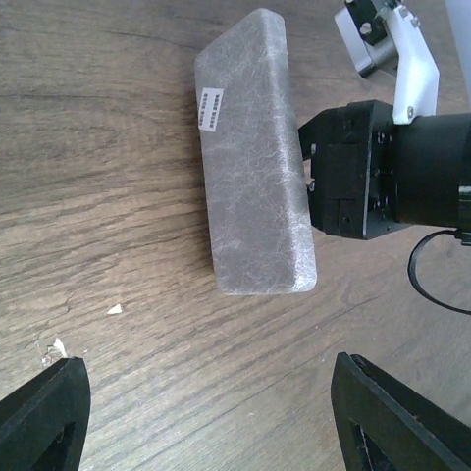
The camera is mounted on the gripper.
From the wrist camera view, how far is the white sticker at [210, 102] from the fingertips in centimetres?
19.2 centimeters
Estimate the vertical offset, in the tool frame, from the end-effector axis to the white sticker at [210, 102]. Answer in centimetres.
4.7 centimeters up
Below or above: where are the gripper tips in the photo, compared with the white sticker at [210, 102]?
below
